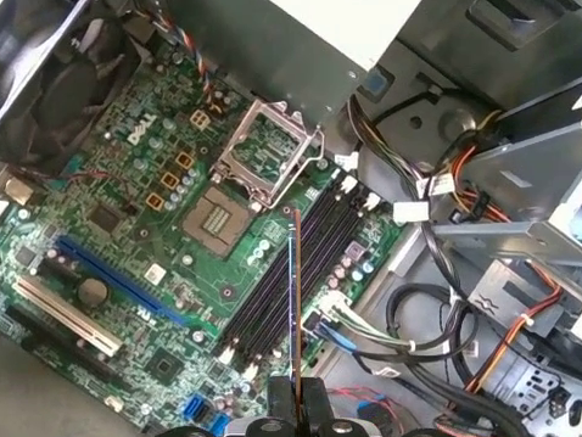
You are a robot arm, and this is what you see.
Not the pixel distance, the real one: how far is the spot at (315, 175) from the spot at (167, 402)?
20.0 centimetres

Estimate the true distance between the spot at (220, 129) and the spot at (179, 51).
6.5 centimetres

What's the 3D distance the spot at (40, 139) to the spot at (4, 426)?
16.2 centimetres

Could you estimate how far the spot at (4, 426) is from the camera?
25.4 centimetres

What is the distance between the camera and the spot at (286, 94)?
31.9 centimetres

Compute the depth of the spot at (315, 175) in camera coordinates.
36.0 centimetres

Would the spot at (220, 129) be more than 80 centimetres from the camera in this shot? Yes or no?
no

